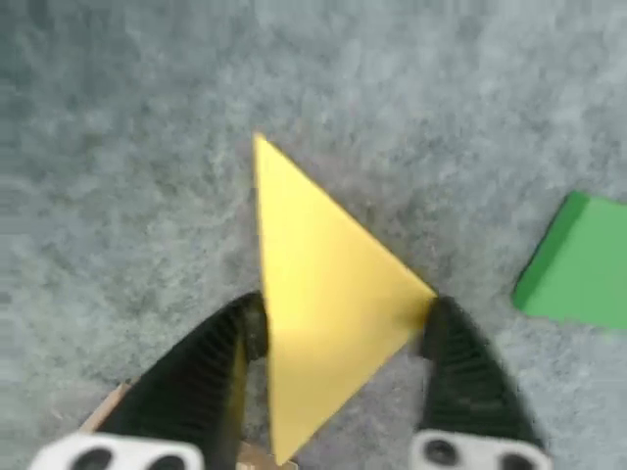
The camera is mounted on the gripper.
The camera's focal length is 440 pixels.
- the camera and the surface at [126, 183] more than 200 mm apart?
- no
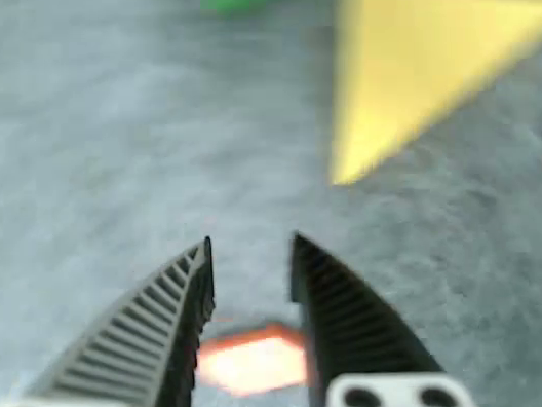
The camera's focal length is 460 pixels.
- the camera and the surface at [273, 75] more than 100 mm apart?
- yes
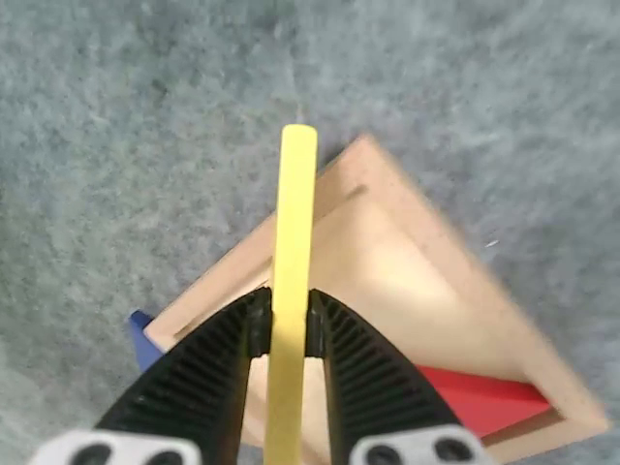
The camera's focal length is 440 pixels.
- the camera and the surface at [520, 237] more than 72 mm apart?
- yes
